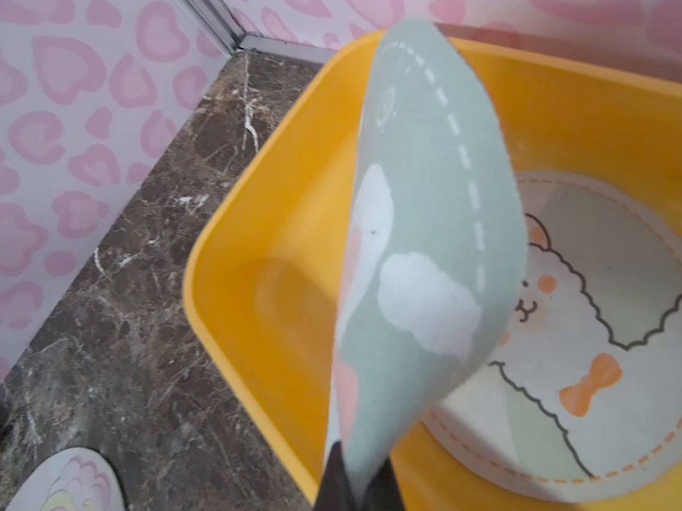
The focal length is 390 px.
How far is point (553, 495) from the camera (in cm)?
19.1
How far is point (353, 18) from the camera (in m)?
0.393
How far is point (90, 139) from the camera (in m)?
0.497
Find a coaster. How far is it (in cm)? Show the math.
Position in the image: (585, 407)
Endpoints: (537, 497), (648, 210)
Apparent size = sqrt((648 - 537)^2 + (497 - 210)^2) = 308 px
True size ≈ 15.9 cm
Depth = focal length * true size / apparent size = 390 * 15.9 / 308 = 20.1 cm
